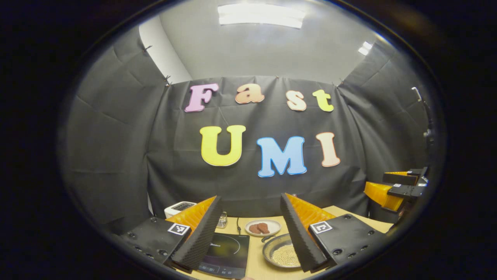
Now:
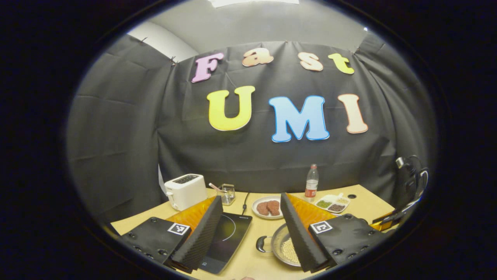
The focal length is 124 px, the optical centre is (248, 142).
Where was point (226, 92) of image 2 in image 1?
[219, 129]
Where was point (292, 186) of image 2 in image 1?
[276, 212]
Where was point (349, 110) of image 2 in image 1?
[325, 147]
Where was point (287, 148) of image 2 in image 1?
[271, 181]
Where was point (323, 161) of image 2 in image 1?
[301, 190]
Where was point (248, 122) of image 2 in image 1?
[238, 160]
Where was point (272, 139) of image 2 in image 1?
[258, 174]
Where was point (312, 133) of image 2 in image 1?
[292, 169]
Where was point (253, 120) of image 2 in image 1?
[242, 157]
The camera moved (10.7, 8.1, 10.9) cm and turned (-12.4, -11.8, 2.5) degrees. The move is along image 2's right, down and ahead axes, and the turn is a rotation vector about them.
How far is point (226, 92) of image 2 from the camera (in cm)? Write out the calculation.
Match in image 1: (219, 129)
Lens distortion: too large to triangulate
Depth by eye ≈ 78.5 cm
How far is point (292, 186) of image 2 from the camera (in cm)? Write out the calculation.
Match in image 1: (276, 212)
Lens distortion: too large to triangulate
Depth by eye ≈ 68.1 cm
